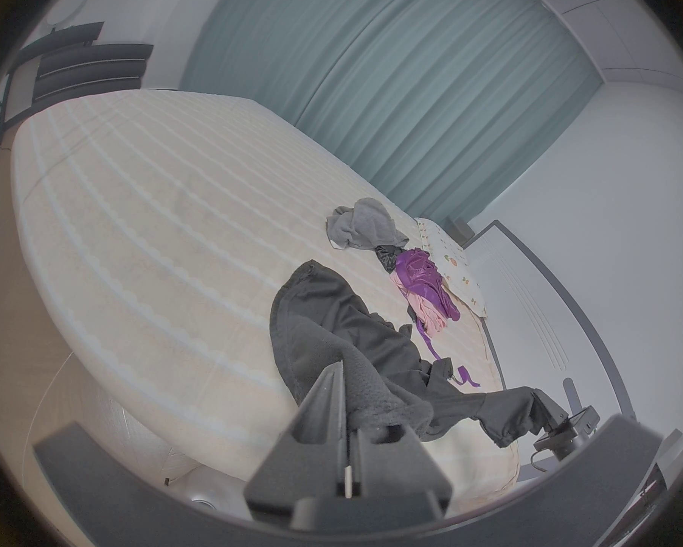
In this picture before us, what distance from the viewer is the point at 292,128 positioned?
1.073m

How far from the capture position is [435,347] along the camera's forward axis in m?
0.508

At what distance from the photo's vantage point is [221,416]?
0.174 metres

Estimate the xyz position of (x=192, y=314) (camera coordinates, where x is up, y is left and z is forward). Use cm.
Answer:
(-5.6, 20.0, 22.3)

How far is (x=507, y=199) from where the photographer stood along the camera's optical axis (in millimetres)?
1199

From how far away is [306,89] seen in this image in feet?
3.821

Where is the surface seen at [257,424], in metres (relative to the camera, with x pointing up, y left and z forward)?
(-0.183, 0.102, 0.191)

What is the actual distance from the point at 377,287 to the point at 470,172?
1506 millimetres

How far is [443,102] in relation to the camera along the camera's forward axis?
1.026 m

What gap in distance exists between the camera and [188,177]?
13.41 inches

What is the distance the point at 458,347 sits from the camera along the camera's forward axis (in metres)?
0.594

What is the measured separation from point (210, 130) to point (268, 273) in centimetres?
60.5

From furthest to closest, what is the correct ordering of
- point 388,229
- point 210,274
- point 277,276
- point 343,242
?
point 388,229
point 343,242
point 277,276
point 210,274

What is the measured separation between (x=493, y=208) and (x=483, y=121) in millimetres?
705

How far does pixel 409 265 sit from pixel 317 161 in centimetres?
70.3

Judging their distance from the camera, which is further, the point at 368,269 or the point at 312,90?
the point at 312,90

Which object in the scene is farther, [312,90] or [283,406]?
[312,90]

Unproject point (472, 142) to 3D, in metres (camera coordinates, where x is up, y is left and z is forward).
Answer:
(1.017, -1.013, 1.145)

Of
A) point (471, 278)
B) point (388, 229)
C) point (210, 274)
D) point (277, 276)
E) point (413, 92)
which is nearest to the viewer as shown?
point (210, 274)

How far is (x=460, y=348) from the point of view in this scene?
591 mm

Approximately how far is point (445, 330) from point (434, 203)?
4.369 ft

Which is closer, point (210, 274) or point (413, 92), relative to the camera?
point (210, 274)

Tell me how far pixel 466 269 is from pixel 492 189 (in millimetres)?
973
